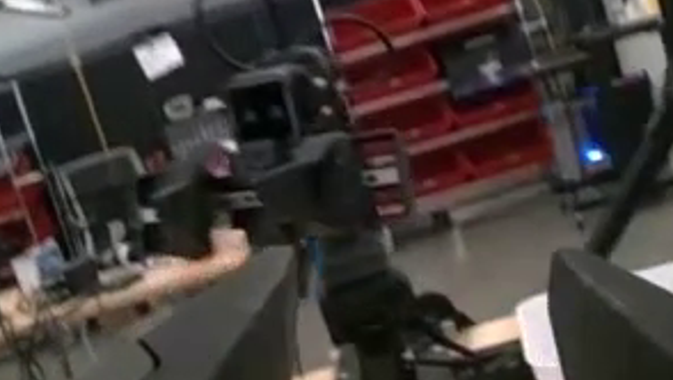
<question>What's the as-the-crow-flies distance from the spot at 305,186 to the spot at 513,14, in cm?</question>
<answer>About 401.8 cm</answer>
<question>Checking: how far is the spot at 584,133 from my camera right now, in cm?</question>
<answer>About 394.4 cm</answer>
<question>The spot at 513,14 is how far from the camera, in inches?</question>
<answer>About 164.2 in</answer>
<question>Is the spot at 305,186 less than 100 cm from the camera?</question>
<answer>Yes</answer>
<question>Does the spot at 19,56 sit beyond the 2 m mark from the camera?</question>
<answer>Yes</answer>
